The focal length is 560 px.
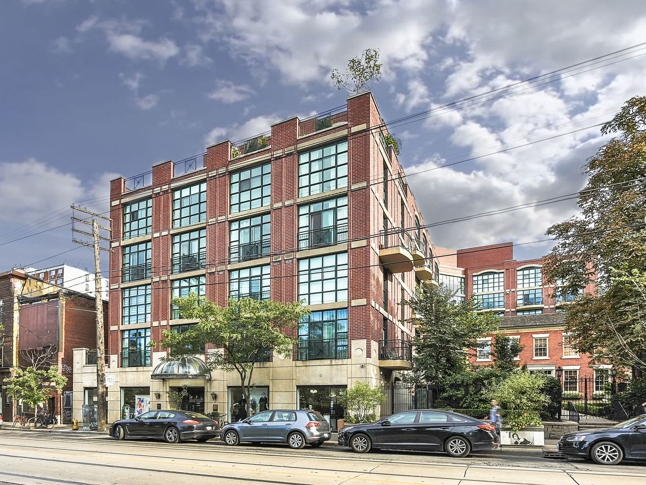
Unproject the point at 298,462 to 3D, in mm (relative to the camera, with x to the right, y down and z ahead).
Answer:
(-657, 5992, 15318)

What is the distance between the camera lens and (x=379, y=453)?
57.5 feet

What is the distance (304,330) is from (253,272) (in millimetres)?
4680

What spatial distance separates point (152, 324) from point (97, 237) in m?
6.83

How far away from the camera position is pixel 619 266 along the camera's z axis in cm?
2106

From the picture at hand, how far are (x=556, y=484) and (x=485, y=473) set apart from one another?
6.35 feet

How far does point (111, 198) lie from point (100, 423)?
634 inches

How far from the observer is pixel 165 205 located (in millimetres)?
35971

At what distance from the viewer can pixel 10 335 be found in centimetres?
4406

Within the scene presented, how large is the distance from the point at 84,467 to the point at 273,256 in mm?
17298

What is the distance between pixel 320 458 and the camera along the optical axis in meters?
16.2

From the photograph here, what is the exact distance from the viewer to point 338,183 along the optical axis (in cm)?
2947

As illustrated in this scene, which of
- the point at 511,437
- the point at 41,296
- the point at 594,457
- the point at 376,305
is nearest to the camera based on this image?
the point at 594,457

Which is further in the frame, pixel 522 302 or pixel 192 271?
pixel 522 302

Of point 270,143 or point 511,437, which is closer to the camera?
point 511,437

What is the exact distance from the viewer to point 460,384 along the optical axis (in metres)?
26.4

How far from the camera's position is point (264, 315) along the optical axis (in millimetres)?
25054

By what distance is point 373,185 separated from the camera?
94.1 feet

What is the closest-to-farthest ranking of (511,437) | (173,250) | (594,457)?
(594,457)
(511,437)
(173,250)

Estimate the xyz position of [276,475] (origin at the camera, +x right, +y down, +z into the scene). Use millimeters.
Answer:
(-1071, 5324, 12850)

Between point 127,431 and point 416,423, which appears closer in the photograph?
point 416,423

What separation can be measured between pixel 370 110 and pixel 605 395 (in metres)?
26.2

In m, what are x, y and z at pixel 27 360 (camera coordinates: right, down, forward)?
(-21.99, 8.73, 42.17)
